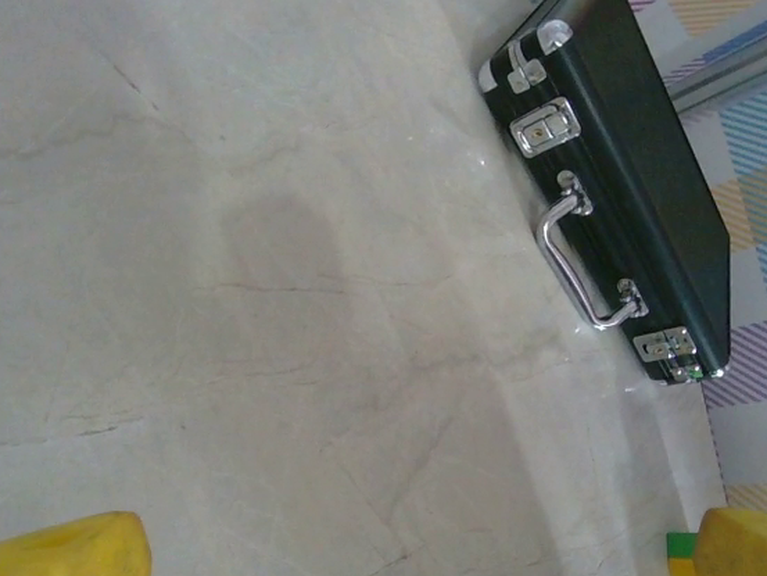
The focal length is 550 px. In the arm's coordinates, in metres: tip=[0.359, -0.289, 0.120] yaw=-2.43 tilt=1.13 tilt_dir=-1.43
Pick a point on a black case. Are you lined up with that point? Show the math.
Black case: pixel (572, 86)
Spot straight below the gripper: (155, 553)
Error right in the image ≈ 0.171 m
Error up in the image ≈ 0.264 m
Image right, in the arm's axes = (cos(yaw), sin(yaw)) = (cos(-2.43), sin(-2.43)) = (-0.757, -0.653)
Image up, in the arm's axes = (-sin(yaw), cos(yaw)) = (0.653, -0.757)
Move = error right × image right + error up × image up = 0.171 × (-0.757, -0.653) + 0.264 × (0.653, -0.757) = (0.043, -0.312) m
Target = tip + move = (0.359, -0.289) + (0.043, -0.312) = (0.402, -0.601) m
Distance to move = √(0.043² + (-0.312)²) = 0.315 m
Lined up (within 0.02 m)? 0.315 ≥ 0.02, so no
